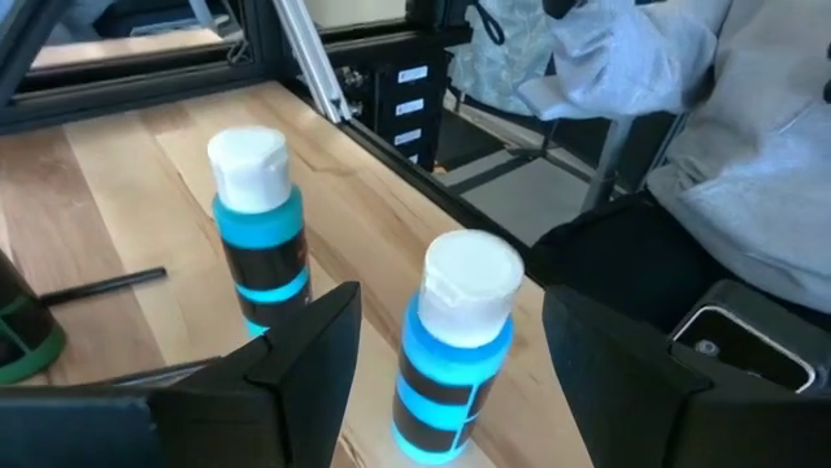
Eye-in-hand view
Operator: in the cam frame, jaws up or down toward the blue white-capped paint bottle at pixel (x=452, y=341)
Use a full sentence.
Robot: Judging by the wrist camera, the tool tip reaches alignment with the blue white-capped paint bottle at pixel (x=452, y=341) by moving down.
